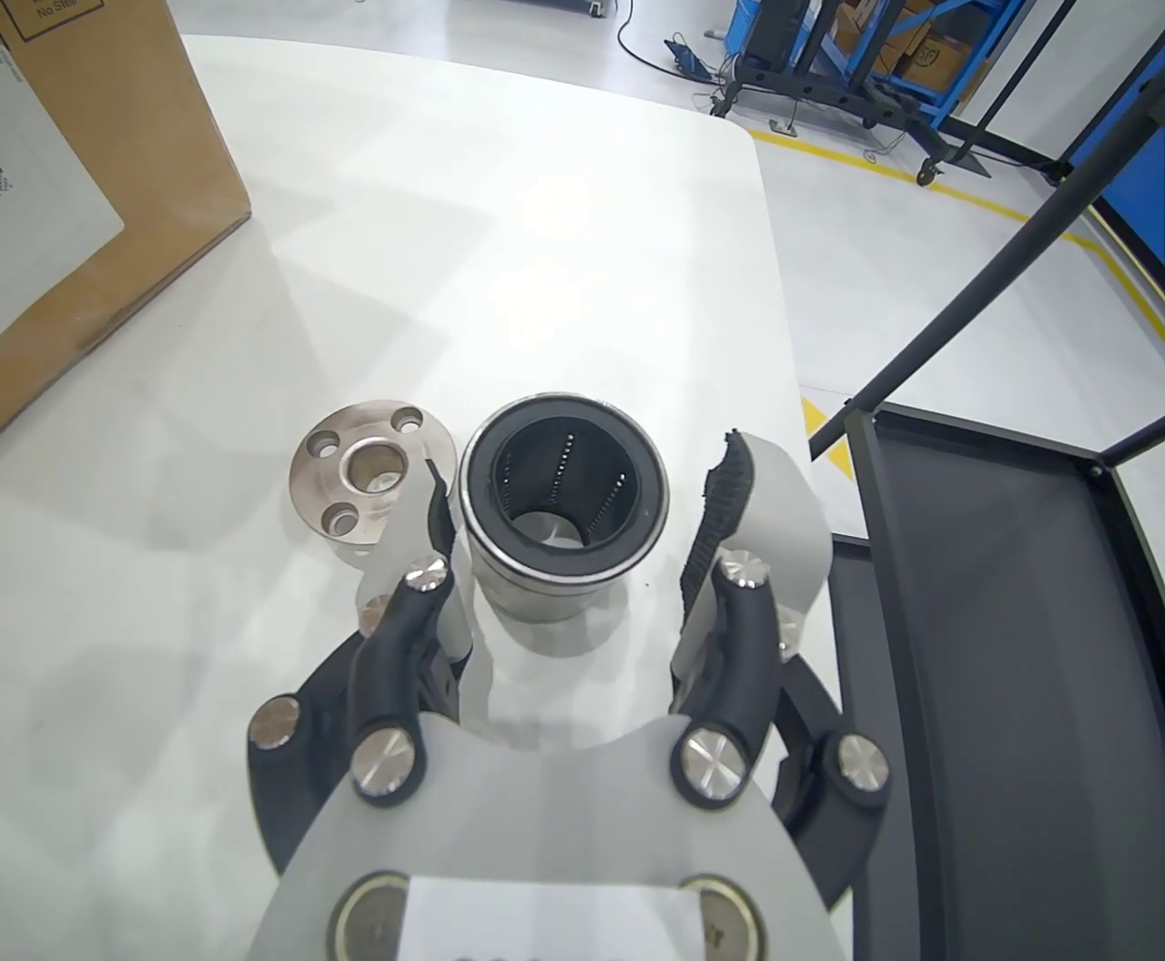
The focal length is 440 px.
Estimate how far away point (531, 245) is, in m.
0.250
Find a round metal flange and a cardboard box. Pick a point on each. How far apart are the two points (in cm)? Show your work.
Round metal flange: pixel (349, 465), depth ≈ 15.7 cm
Cardboard box: pixel (119, 178), depth ≈ 16.9 cm
Difference across the image ≈ 16.3 cm
Depth difference = 16.9 - 15.7 = 1.2 cm
Straight-line distance = sqrt(difference across the image^2 + depth difference^2) = sqrt(16.3^2 + 1.2^2) = 16.3 cm
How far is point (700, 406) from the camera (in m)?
0.207
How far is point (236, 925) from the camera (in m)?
0.109
